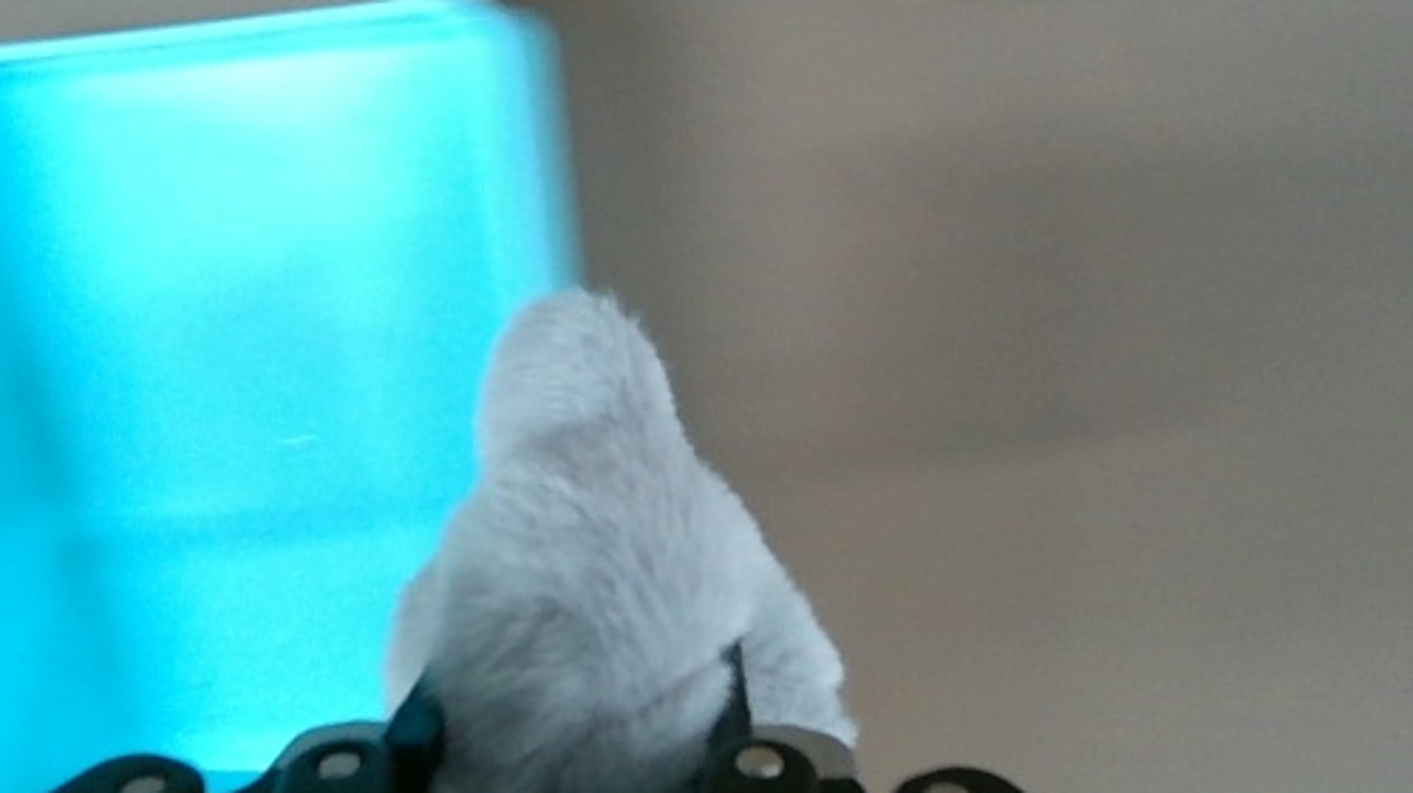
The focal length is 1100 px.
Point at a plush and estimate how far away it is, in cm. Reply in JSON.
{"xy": [596, 582], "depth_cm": 12.7}
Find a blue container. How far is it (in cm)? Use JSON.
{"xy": [123, 318], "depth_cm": 40.7}
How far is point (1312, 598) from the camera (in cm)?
40.3
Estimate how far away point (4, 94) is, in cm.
38.4
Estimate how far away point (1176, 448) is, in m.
0.389
